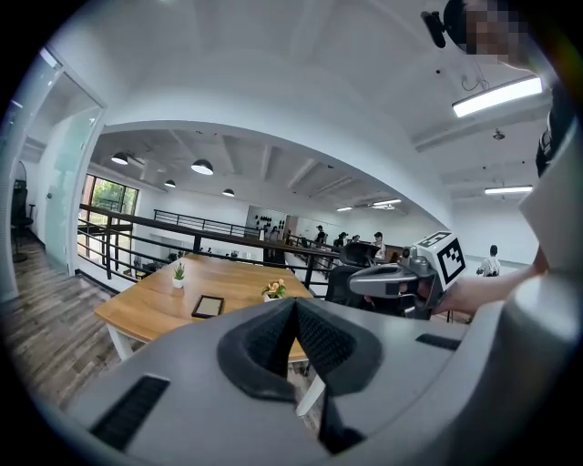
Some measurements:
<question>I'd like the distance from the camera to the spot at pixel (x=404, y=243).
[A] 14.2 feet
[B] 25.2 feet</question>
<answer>A</answer>
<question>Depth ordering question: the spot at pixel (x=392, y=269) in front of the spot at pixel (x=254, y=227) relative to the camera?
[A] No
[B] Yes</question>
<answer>B</answer>
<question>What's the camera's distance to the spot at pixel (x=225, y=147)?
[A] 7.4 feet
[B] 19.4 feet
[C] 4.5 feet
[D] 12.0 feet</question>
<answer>D</answer>
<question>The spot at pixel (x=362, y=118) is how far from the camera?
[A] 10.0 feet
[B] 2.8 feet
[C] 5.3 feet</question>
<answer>C</answer>
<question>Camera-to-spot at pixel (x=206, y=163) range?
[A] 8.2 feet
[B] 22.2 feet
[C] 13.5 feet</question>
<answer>A</answer>
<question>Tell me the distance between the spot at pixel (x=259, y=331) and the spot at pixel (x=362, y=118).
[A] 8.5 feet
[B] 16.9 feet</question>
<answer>A</answer>
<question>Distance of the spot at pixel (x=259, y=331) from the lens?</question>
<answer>0.2 feet</answer>
